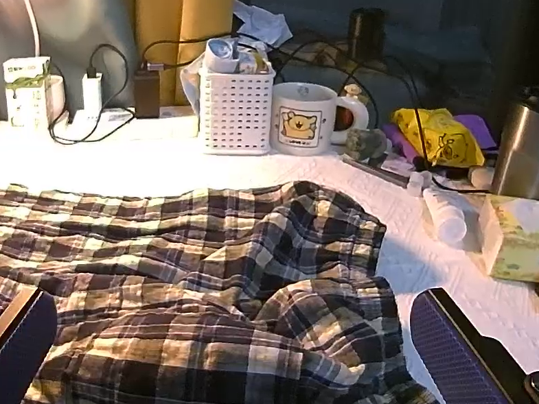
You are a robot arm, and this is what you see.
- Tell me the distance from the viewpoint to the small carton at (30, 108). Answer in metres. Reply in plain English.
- That's 0.566 m.
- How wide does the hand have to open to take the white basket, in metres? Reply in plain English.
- I'd estimate 0.094 m.
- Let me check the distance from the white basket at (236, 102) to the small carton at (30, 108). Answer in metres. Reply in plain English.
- 0.303 m
